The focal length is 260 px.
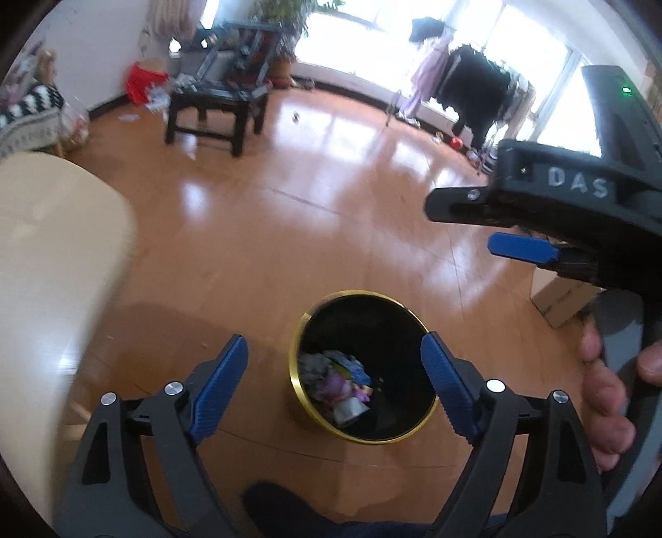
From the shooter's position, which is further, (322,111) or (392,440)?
(322,111)

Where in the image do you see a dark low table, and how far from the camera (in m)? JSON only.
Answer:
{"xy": [215, 108], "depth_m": 0.867}

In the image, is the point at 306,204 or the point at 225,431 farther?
the point at 306,204

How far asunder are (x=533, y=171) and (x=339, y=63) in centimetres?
307.6

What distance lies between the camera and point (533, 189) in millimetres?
62

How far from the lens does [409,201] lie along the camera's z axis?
4.103ft

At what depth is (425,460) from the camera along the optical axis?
1.607ft

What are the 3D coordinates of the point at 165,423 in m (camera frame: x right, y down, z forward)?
(-0.050, 0.047, 0.054)

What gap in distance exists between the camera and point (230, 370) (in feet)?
0.309

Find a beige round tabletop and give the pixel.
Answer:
(50, 257)

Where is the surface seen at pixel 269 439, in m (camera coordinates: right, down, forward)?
(-0.132, 0.357, 0.438)

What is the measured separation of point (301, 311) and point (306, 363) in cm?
17.9

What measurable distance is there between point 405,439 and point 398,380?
20.8cm

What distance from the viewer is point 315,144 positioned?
1.330 metres

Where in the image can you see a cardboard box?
(563,298)

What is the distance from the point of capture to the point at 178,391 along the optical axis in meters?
0.068

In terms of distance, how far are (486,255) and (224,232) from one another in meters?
1.280

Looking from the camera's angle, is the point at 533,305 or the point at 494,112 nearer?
the point at 533,305

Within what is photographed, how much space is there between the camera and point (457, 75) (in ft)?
5.116

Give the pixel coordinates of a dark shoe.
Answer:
(281, 509)

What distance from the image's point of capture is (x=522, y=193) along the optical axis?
65mm
